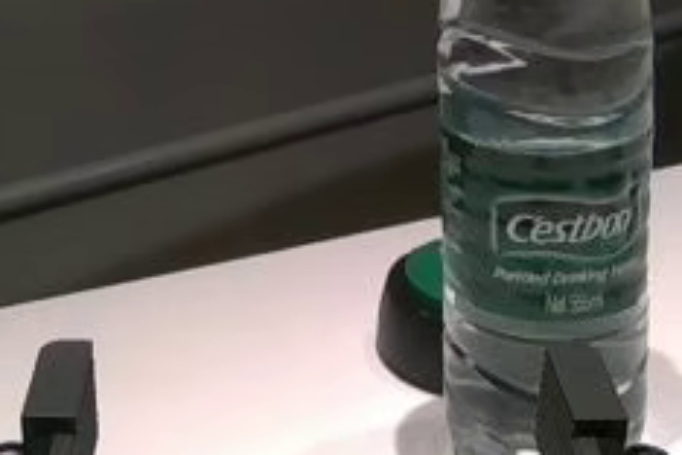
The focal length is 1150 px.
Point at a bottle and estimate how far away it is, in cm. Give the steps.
Pixel: (543, 45)
Edges: (441, 132), (651, 132)
Size in the image = 651 − 441 = 210 px
Real size ≈ 6.1 cm
Distance from the camera = focal length × real size / size in the image = 1150 × 6.1 / 210 = 33.4 cm
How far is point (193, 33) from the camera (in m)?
0.995
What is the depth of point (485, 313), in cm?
34.5
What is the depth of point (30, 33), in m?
0.926
